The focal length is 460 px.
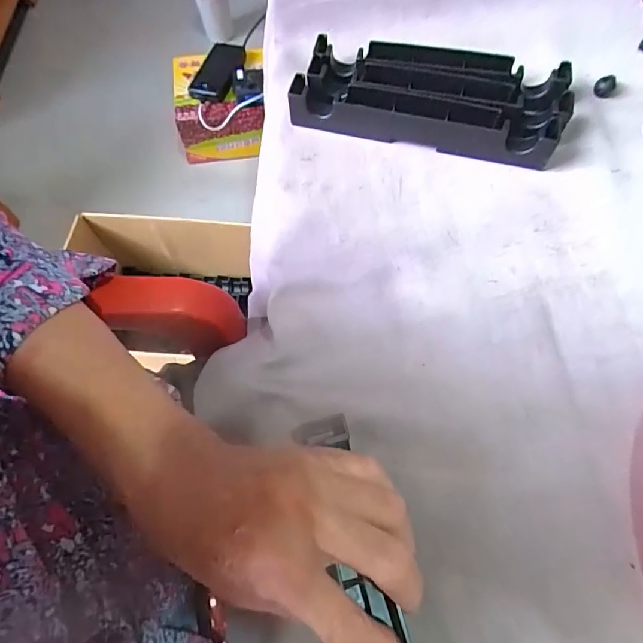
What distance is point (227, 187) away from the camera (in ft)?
3.471

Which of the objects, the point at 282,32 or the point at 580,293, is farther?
the point at 282,32

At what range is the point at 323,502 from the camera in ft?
0.652

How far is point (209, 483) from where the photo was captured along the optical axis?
21.1 cm

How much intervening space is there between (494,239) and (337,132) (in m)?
0.149

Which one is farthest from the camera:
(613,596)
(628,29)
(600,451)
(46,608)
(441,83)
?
(628,29)

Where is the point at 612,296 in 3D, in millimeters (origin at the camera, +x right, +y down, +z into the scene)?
(191, -17, 300)

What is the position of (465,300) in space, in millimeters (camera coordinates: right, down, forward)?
(92, -13, 294)

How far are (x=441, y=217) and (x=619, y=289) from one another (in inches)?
4.95

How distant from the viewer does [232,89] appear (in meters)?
0.976

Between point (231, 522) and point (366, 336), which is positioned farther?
point (366, 336)

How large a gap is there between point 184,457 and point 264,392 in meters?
0.063

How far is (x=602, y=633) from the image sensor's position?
0.696ft

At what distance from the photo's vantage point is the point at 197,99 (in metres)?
0.975

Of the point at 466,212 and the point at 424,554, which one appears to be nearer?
the point at 424,554

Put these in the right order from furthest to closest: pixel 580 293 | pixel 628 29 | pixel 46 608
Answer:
1. pixel 628 29
2. pixel 580 293
3. pixel 46 608

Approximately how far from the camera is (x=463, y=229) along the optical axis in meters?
0.321

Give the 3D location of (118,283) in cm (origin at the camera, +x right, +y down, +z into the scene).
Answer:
(-14.7, -2.7, 33.0)

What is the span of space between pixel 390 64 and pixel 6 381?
0.337 m

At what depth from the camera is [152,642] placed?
0.241m

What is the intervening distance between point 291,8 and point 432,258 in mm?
303

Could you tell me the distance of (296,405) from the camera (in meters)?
0.266

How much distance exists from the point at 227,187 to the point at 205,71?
0.245m
